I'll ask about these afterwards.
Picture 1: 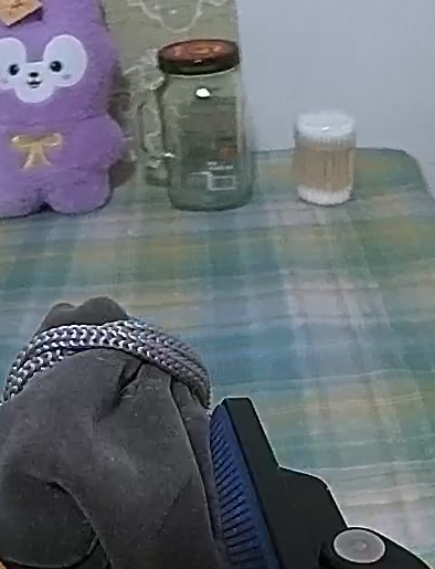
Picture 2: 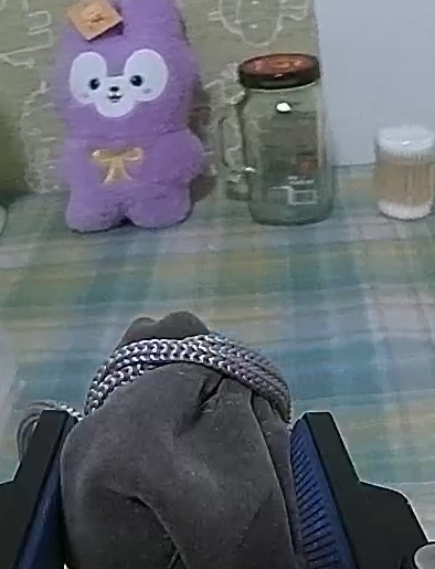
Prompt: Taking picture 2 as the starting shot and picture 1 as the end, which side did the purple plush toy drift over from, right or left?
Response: right

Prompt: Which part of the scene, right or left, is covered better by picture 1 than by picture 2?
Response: right

